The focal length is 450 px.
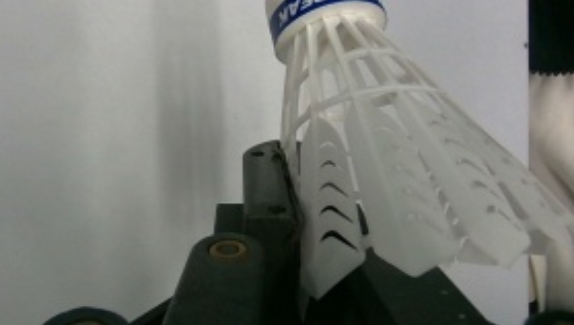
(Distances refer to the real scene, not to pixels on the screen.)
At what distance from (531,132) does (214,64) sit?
0.612ft

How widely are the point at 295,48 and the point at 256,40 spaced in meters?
0.109

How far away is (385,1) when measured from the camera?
0.206 meters

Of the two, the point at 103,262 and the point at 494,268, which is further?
the point at 494,268

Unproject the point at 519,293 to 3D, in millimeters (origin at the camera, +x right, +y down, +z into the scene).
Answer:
(115, 65, 234)

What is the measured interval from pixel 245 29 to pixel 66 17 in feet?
0.244

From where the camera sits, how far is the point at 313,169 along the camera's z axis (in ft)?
0.271

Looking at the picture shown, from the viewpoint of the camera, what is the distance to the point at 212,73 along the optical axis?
19.0 centimetres

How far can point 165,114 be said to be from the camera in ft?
0.612

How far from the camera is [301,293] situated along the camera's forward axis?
0.260ft

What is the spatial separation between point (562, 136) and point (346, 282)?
0.236m

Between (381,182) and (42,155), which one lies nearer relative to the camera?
(381,182)

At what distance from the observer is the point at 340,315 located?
3.10 inches

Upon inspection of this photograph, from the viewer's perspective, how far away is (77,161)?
17.9 centimetres

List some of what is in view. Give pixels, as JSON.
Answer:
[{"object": "shuttlecock", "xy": [361, 124]}]

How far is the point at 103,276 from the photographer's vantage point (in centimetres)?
18.4

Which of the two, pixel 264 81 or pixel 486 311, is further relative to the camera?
pixel 486 311

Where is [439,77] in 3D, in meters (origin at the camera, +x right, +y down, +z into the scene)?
(0.069, -0.039, 0.215)
